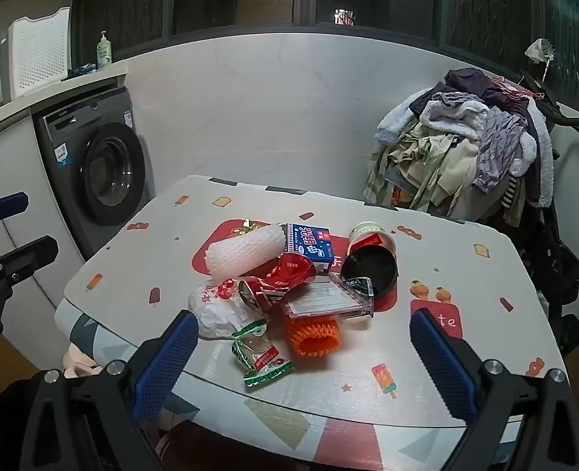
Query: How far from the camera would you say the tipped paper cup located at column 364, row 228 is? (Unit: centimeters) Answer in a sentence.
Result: From the lens, the tipped paper cup located at column 364, row 228 is about 44.2 cm away.
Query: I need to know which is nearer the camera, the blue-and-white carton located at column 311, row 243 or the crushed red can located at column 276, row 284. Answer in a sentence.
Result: The nearer to the camera, of the blue-and-white carton located at column 311, row 243 and the crushed red can located at column 276, row 284, is the crushed red can.
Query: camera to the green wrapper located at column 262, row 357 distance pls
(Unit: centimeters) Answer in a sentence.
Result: The z-distance from the camera to the green wrapper located at column 262, row 357 is 31.6 cm.
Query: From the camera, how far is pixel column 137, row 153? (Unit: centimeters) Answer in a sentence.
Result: Relative to the camera, pixel column 137, row 153 sits at a depth of 116.0 cm.
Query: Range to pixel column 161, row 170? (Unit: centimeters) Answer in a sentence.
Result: Relative to the camera, pixel column 161, row 170 sits at a depth of 136.0 cm.
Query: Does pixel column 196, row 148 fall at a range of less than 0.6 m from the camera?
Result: No
